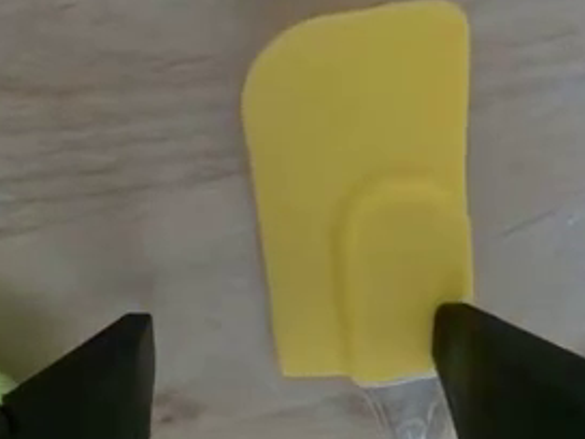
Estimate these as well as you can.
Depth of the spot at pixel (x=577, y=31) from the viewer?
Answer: About 8.1 centimetres
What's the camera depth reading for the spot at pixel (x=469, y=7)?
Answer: About 7.8 centimetres
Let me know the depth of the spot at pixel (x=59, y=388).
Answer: About 7.5 centimetres
